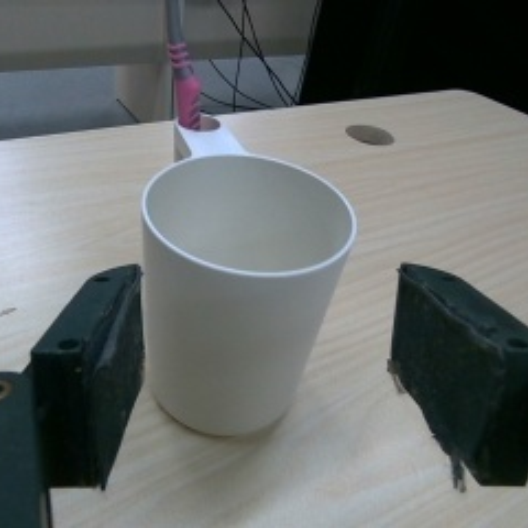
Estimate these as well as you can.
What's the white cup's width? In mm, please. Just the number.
65
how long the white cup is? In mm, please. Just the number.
113
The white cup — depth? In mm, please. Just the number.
208
